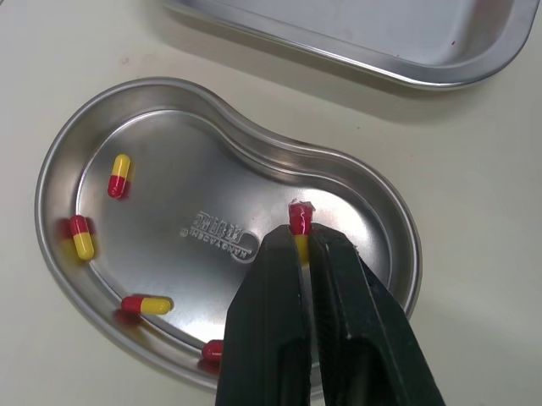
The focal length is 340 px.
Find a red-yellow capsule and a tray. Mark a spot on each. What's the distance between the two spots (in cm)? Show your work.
Red-yellow capsule: pixel (78, 222), depth ≈ 15.6 cm
Tray: pixel (209, 168), depth ≈ 16.5 cm
Gap across the image ≈ 6.6 cm
Depth gap = 16.5 − 15.6 = 0.9 cm
Total distance = √(gap across the image² + depth gap²) = √(6.6² + 0.9²) = 6.7 cm
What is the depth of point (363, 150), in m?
0.168
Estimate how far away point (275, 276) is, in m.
0.072
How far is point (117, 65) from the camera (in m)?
0.193
